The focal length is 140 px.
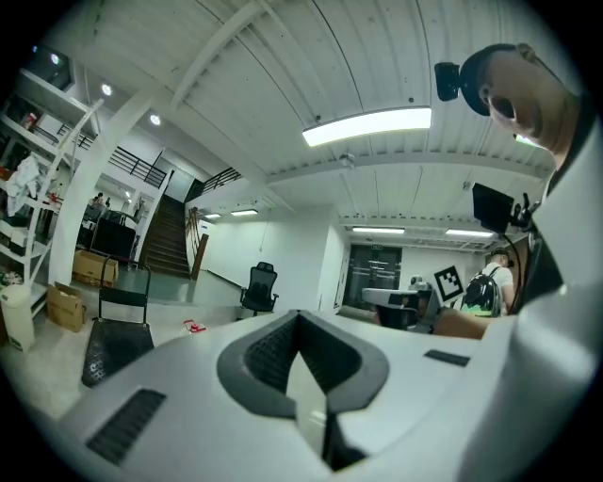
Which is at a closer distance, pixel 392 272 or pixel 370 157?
pixel 370 157

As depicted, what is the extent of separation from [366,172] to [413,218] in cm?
203.7

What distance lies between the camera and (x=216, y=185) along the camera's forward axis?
4582mm

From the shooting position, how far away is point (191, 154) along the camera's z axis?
18.100 feet

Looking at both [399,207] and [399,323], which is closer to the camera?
[399,323]

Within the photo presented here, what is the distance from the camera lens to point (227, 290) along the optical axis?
344.2 cm

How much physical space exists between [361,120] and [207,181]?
6612 millimetres

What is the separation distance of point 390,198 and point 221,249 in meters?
5.61

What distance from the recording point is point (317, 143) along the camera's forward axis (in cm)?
133.5

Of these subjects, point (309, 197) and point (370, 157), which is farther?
point (309, 197)

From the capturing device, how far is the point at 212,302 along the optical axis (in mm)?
2210

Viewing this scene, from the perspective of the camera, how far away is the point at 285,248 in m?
3.60

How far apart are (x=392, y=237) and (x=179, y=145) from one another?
989.0cm

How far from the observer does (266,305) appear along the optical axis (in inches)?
85.80

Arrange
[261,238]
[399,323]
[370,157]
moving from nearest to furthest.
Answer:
[399,323] < [370,157] < [261,238]

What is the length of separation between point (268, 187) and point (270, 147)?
2.939 feet

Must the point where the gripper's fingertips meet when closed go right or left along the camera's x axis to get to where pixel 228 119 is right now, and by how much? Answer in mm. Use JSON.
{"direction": "left", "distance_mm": 995}

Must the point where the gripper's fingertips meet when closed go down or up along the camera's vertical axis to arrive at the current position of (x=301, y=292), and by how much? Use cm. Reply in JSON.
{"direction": "down", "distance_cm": 108.8}

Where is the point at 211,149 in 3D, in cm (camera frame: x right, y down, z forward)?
(-137.3, -143.2, 180.3)

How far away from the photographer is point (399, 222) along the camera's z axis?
312.4 cm

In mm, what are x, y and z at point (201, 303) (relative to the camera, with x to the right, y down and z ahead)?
(-1611, 1044, 1963)

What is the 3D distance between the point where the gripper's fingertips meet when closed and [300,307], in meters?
3.13

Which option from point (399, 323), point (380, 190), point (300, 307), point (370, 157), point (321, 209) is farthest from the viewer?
point (321, 209)

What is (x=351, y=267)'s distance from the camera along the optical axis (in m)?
5.16

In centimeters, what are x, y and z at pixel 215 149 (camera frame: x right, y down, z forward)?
(-132.5, -144.4, 183.7)

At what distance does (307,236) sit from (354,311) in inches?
124.17

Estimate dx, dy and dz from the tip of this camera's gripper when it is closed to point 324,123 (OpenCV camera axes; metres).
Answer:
(0.231, -1.156, 1.005)
